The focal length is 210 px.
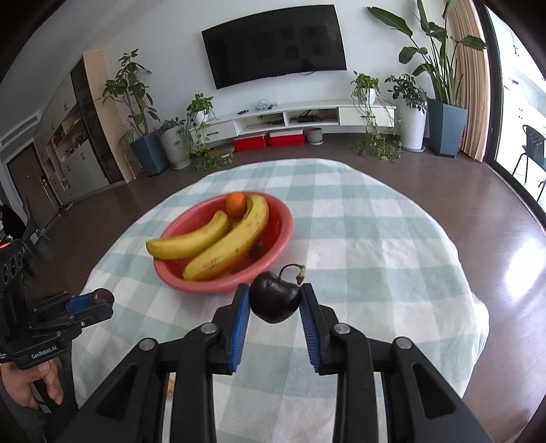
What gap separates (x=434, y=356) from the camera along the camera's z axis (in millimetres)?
139

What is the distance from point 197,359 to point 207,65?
2495 mm

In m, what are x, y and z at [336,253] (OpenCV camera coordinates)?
(0.086, 0.022, 0.277)

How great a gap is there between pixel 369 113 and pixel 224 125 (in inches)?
53.65

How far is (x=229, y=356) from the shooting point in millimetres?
68

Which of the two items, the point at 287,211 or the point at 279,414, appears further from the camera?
the point at 287,211

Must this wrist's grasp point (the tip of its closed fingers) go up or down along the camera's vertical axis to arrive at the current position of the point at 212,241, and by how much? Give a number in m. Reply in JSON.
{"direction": "up", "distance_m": 0.030}

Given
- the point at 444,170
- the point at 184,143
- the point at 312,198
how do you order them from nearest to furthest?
1. the point at 312,198
2. the point at 444,170
3. the point at 184,143

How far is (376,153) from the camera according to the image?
1550mm

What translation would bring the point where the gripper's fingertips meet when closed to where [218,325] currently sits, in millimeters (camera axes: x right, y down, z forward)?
(-25, 1, -47)

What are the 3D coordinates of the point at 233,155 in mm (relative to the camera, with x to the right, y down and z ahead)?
(-428, -871, 2084)

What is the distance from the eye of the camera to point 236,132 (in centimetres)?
186.3

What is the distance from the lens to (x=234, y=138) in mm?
2038

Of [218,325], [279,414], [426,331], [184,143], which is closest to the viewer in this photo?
[218,325]

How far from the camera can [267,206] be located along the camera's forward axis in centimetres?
29.2

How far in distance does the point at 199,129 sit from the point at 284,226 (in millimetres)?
2070

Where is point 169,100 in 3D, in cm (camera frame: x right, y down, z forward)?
(-122.6, -161.1, 184.4)

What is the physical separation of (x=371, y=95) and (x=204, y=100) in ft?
5.308

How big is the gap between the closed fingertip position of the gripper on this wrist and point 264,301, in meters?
0.020

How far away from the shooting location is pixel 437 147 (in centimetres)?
143.2

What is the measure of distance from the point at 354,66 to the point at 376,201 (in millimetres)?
1978

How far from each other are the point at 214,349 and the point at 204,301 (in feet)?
0.656

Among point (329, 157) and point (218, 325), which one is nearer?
point (218, 325)

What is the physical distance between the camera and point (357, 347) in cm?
6.4

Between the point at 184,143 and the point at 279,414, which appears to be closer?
the point at 279,414

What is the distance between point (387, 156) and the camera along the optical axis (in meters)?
1.480

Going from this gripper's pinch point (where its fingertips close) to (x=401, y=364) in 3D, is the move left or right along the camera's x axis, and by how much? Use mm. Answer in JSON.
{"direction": "right", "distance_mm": 43}
